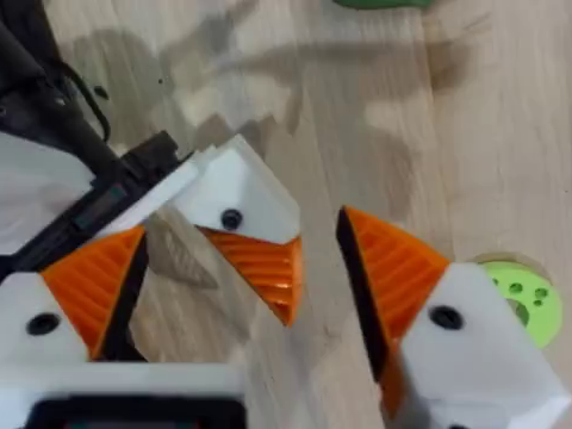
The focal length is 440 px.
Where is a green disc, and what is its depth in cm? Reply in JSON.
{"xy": [522, 299], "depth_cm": 35.2}
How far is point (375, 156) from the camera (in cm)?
35.7
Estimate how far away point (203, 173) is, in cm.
19.4
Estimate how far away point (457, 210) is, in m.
0.359
